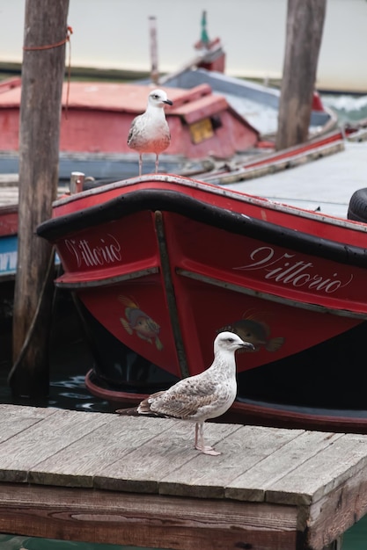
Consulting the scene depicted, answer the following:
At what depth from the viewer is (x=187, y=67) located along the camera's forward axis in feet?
127

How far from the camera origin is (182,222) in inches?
543

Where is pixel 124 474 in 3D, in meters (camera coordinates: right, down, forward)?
(-0.24, 0.81, 9.88)

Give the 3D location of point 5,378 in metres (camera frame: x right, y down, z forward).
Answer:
(-1.33, 0.78, 18.27)

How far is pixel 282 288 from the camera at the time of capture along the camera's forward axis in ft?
46.9

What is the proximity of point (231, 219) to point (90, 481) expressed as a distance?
12.5 feet

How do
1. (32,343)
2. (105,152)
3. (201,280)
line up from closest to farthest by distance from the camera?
(201,280) < (32,343) < (105,152)

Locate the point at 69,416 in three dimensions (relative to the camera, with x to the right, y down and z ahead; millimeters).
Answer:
(-532, 666, 11414)

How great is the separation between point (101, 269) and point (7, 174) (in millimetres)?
11207

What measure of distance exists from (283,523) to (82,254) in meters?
6.01

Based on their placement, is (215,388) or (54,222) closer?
(215,388)

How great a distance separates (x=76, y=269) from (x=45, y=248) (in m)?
0.88

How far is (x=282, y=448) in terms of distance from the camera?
10.6 meters

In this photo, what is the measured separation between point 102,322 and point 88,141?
42.8 feet

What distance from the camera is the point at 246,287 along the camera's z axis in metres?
14.3

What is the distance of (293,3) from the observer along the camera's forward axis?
23.5 metres

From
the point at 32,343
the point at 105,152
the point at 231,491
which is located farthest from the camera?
the point at 105,152

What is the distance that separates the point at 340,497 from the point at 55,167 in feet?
23.3

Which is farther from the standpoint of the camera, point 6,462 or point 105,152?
point 105,152

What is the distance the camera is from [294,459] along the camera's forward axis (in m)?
10.3

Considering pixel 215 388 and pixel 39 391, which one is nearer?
pixel 215 388

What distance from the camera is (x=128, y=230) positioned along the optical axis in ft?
46.8

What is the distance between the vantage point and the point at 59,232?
595 inches
